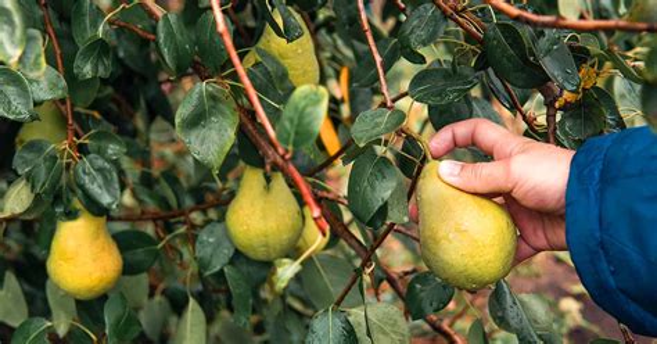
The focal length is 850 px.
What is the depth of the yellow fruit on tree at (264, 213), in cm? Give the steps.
Edge pixels: (259, 168), (259, 260)
True size ≈ 12.0 cm
Apparent size = 260 - 168 = 92 px
Depth = focal length · true size / apparent size = 850 · 12.0 / 92 = 110.9 cm
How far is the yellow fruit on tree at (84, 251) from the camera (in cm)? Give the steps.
Edge pixels: (78, 202), (78, 299)
True size ≈ 13.1 cm
Apparent size = 299 - 202 = 97 px
Depth = focal length · true size / apparent size = 850 · 13.1 / 97 = 114.8 cm
